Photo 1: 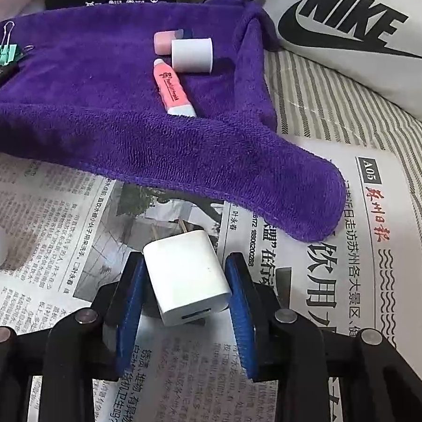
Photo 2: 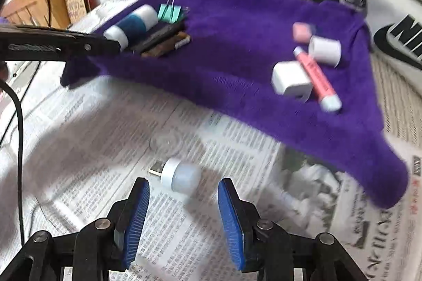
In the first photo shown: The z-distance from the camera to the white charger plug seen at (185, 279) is 4.0 inches.
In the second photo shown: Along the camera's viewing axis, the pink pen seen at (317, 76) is 6.5 inches out.
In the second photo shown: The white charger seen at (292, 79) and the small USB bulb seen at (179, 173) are 4.5 inches apart.
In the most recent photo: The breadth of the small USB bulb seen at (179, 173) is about 0.8 inches.
